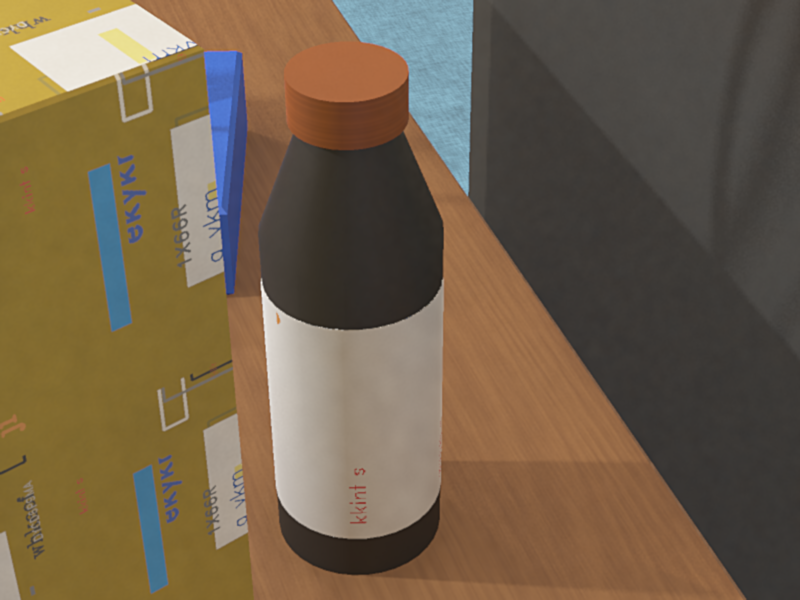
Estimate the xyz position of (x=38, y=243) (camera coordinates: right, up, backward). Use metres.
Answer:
(-0.060, 0.009, -0.257)

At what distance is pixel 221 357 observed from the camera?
29.8 cm

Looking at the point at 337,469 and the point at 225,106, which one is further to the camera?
the point at 225,106

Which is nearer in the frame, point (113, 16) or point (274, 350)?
point (113, 16)

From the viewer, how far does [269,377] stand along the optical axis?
16.64 inches

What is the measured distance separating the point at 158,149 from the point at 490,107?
711 mm

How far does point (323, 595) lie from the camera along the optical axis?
43.9cm

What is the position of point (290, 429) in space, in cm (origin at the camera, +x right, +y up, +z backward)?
(-3.0, -3.5, -42.1)

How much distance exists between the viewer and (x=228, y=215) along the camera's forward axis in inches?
21.01

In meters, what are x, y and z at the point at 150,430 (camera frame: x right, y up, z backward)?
(-0.047, -0.025, -0.295)

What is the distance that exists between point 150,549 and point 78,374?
0.051 meters

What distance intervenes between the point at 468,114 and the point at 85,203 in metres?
1.995

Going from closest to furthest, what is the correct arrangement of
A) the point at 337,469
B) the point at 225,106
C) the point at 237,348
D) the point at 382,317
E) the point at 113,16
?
the point at 113,16, the point at 382,317, the point at 337,469, the point at 237,348, the point at 225,106

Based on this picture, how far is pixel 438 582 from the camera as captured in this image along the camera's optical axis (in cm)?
44.3

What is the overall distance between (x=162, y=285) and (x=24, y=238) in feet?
0.105

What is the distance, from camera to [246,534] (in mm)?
329

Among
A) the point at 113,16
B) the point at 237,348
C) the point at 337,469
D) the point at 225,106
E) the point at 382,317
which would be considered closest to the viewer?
the point at 113,16

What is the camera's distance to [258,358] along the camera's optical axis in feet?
1.716

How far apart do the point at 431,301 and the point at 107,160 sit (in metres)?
0.155

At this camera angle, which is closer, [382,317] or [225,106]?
[382,317]

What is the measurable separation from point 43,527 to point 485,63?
701mm

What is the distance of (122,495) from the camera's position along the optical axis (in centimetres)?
29.9

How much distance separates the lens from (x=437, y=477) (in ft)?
1.459
